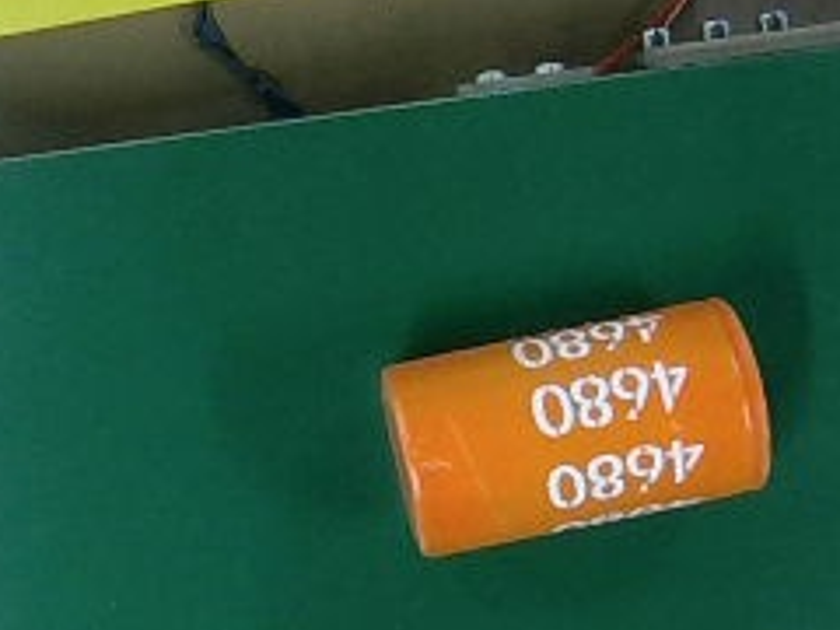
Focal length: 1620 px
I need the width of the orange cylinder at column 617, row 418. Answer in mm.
47

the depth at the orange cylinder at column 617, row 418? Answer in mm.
371

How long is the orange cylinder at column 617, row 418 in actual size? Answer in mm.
85

